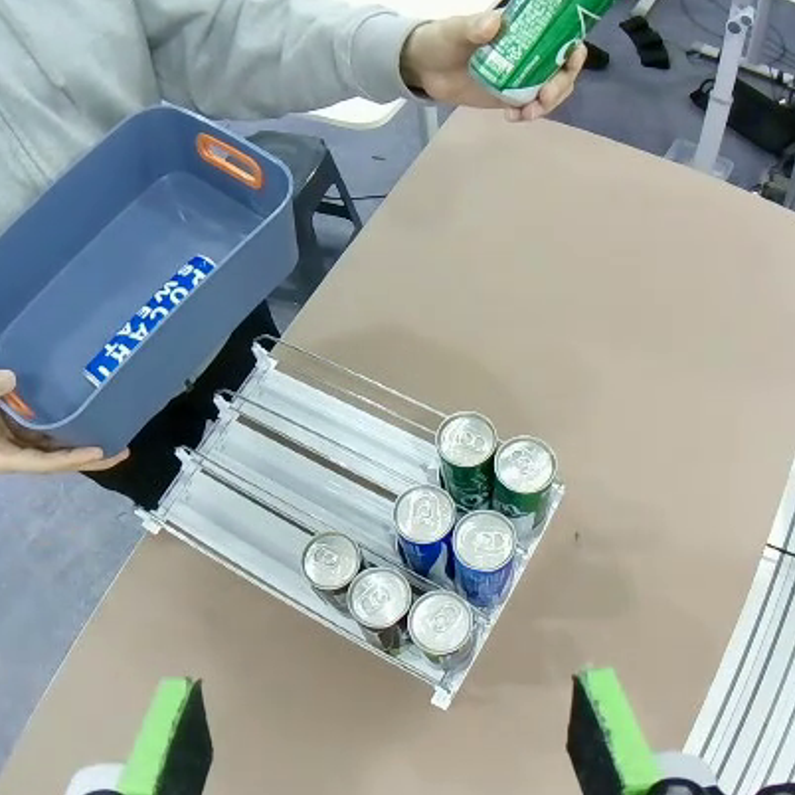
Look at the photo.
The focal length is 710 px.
Down or up in the picture: which way must the green can at pixel (x=527, y=463) go to end up at the smooth blue rectangular bin at pixel (x=171, y=190)?
=> Up
Ignoring horizontal offset, is the smooth blue rectangular bin at pixel (x=171, y=190) down or up from the dark can at pixel (x=463, y=438) in the frame?
=> Up
hey, in this photo is the smooth blue rectangular bin at pixel (x=171, y=190) on the left or right side of the green can at pixel (x=527, y=463)?
=> Left
Does the width of the green can at pixel (x=527, y=463) fall short of 100 mm? Yes or no?
=> Yes
Toward which side of the frame must the dark can at pixel (x=463, y=438) be moved to get to the smooth blue rectangular bin at pixel (x=171, y=190)? Say left or right.
=> Left
